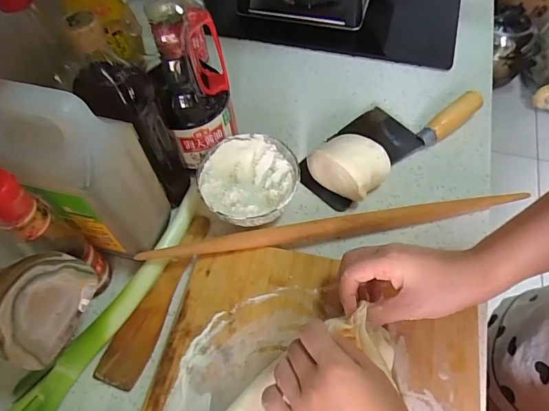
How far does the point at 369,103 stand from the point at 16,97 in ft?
1.481

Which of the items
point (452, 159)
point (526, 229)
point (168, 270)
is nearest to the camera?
point (526, 229)

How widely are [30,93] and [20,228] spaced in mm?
112

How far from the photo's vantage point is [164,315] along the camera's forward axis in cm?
45.2

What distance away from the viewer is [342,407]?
287 millimetres

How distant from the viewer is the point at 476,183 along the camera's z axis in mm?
518

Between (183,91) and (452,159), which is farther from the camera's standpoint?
(452,159)

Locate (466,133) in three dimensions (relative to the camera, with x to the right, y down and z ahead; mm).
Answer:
(262, -98, 558)

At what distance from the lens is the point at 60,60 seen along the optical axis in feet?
1.433

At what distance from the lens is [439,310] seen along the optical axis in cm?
34.8

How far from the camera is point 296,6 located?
0.742 meters

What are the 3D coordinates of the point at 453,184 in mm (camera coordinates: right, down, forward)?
(229, -27, 521)

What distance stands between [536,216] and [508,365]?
1.051 ft

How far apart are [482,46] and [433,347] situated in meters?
0.502

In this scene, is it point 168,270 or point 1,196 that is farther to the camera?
point 168,270

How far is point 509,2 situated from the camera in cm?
164.3

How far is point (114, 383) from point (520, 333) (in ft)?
1.640

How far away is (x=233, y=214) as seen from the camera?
460mm

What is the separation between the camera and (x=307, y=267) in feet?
1.482

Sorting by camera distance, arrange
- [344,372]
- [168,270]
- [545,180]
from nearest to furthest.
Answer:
[344,372], [168,270], [545,180]

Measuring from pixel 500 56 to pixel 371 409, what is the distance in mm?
1743

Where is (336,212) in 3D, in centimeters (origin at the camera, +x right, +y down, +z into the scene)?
(7.6, 0.9, 50.6)
